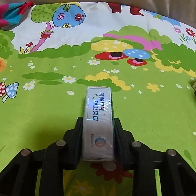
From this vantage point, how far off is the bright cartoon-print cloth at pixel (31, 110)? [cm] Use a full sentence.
Measured from the camera, the bright cartoon-print cloth at pixel (31, 110) is 13.5 cm away.
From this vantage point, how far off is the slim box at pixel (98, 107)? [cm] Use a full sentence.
Measured from the camera, the slim box at pixel (98, 107) is 10.7 cm away.
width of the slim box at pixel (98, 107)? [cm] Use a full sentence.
From the image, the width of the slim box at pixel (98, 107) is estimated at 2.5 cm.
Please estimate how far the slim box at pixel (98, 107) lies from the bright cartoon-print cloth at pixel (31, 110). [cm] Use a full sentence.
The straight-line distance between the slim box at pixel (98, 107) and the bright cartoon-print cloth at pixel (31, 110) is 9.0 cm.
